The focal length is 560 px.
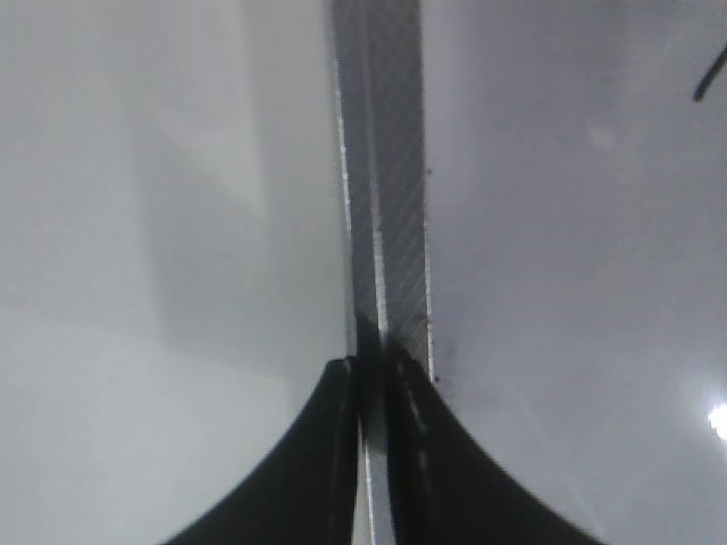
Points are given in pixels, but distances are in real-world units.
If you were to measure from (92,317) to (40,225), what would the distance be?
25mm

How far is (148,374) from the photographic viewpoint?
0.15 metres

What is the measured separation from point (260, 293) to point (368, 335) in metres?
0.04

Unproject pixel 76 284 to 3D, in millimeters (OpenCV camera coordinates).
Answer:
(-71, 7, 138)

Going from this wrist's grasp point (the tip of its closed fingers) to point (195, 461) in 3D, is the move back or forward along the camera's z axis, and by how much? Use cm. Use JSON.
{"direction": "forward", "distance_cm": 3.4}

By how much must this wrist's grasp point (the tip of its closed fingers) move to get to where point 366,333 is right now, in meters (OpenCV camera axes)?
(-0.002, -0.018, 0.000)

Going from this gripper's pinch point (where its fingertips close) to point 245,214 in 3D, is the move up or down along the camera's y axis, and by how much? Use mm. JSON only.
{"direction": "up", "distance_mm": 45}

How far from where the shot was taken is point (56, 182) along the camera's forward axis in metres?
0.13

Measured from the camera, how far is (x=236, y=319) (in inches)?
5.66

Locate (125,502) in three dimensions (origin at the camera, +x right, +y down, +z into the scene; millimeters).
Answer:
(-66, 69, 156)

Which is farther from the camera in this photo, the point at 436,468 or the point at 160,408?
the point at 160,408

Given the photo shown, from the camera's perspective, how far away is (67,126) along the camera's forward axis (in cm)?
12.8

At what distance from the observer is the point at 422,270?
114mm

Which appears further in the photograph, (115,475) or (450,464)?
(115,475)

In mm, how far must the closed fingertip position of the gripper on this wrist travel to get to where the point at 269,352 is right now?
40

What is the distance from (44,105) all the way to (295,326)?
77 mm

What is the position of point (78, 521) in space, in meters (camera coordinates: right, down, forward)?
(-0.079, 0.074, 0.156)

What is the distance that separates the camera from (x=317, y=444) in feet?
0.28

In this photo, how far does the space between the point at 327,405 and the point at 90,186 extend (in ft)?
0.27

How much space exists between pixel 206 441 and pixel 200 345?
28 millimetres

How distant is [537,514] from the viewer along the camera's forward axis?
2.64 inches

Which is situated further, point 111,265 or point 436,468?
point 111,265

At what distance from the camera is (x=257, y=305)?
14.3cm

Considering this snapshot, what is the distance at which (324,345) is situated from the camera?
148mm
